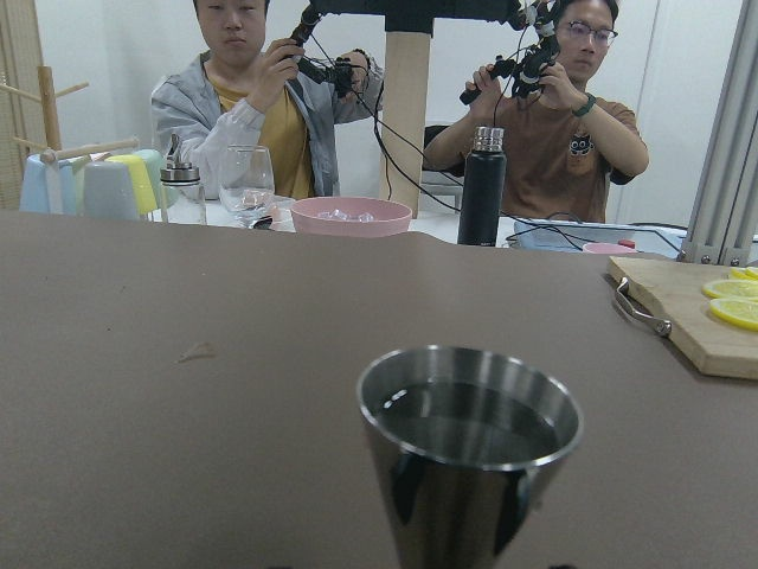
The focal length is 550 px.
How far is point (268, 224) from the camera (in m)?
0.947
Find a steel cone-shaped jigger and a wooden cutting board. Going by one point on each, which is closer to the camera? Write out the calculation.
Steel cone-shaped jigger: at (471, 432), depth: about 13.4 cm
Wooden cutting board: at (723, 349), depth: about 38.4 cm
Depths: 13.4 < 38.4
Closer: steel cone-shaped jigger
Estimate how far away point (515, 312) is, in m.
0.479
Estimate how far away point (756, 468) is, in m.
0.287
